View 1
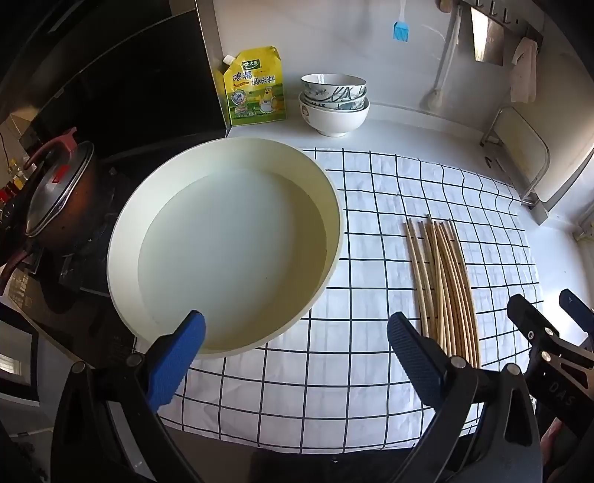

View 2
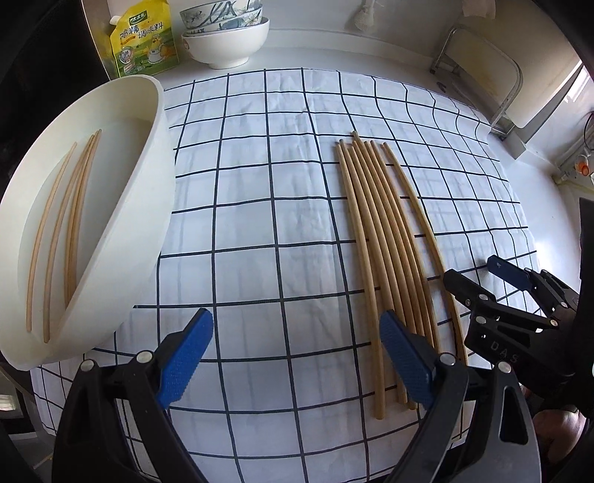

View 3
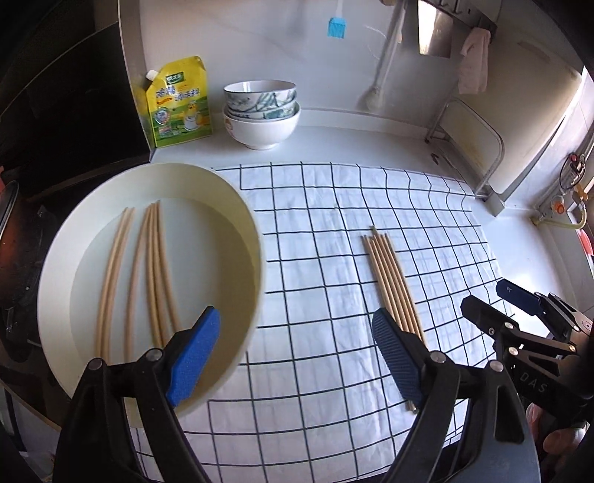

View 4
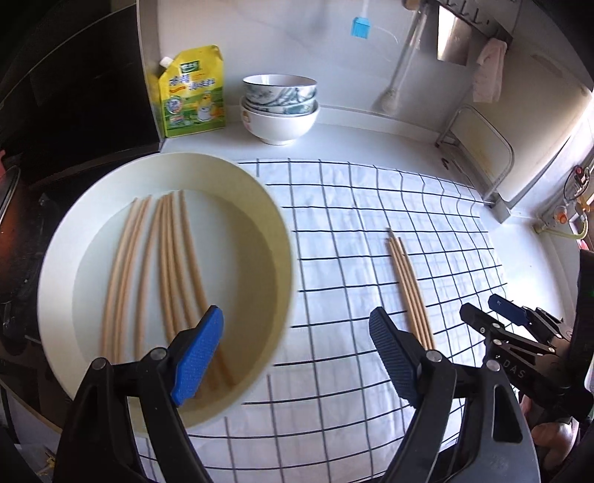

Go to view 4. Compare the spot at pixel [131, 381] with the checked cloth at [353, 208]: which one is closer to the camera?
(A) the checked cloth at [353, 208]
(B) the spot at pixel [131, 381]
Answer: B
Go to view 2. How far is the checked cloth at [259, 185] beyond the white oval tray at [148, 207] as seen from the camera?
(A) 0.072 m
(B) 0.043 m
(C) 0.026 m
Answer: A
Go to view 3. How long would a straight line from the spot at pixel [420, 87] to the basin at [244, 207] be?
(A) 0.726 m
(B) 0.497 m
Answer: B
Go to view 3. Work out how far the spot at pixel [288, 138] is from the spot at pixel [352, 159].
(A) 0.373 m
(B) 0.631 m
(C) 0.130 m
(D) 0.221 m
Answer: C
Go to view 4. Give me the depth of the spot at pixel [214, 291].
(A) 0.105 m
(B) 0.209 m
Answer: B
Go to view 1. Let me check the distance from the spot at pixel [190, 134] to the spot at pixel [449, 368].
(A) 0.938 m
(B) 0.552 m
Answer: B
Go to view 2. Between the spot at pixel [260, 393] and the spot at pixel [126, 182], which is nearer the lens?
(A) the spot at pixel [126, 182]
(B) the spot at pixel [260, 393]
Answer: B
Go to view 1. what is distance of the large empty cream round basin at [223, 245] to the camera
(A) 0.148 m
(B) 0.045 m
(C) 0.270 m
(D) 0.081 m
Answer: C
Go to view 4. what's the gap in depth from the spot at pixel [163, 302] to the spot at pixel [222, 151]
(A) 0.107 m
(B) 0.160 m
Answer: B
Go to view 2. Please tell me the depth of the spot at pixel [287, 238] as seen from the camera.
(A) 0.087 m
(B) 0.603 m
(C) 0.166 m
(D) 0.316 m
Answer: C
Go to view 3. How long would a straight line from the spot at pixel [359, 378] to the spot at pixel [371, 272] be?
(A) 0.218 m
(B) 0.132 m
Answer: B
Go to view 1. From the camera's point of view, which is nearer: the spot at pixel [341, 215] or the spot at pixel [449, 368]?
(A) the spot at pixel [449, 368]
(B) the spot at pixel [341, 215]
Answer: A
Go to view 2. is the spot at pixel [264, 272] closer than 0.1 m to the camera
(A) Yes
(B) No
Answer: B
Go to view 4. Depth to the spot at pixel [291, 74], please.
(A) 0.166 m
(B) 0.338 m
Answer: B
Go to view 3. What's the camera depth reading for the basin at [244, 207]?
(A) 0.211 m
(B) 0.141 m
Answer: A
